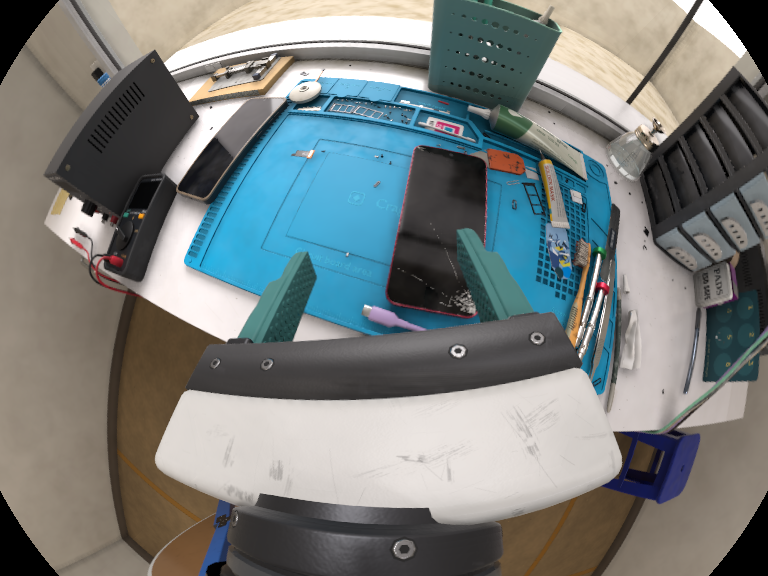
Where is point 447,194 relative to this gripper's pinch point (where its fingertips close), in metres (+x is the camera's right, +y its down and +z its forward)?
(0.058, -0.064, 0.068)

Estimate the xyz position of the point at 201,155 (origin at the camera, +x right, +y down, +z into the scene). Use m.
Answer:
(-0.229, -0.166, 0.242)

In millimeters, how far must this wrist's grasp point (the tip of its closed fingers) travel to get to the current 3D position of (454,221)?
94

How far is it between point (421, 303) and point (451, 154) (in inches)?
6.04

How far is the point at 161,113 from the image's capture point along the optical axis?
20.6 centimetres

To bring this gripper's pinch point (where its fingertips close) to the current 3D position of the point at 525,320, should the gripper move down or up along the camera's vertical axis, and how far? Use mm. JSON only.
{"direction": "down", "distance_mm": 28}

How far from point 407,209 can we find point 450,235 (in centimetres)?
4.3

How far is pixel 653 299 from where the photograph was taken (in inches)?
8.07

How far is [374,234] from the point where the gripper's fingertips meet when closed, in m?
0.073

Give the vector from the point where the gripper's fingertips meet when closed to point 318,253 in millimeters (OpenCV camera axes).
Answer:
(-55, -10, 66)

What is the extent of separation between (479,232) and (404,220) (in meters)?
0.065

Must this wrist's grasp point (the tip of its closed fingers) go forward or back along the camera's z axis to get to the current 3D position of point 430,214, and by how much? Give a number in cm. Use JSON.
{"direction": "forward", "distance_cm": 6.3}

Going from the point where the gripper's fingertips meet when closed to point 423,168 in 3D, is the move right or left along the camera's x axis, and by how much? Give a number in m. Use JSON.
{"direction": "right", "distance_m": 0.038}

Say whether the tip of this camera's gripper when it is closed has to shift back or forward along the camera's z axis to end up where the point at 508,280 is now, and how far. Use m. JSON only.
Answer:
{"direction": "back", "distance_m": 0.056}

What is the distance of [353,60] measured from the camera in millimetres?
296

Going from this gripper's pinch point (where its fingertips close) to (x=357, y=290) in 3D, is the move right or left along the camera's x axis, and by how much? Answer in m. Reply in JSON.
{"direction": "left", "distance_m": 0.020}

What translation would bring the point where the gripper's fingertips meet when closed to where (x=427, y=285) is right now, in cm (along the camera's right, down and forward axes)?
(3.4, 1.8, 4.9)

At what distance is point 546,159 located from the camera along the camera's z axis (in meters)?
0.221

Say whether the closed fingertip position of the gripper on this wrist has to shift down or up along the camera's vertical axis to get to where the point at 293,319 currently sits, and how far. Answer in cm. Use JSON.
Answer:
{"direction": "down", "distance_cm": 3.5}

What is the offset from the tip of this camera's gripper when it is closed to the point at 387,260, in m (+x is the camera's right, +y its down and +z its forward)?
(0.004, -0.003, 0.063)
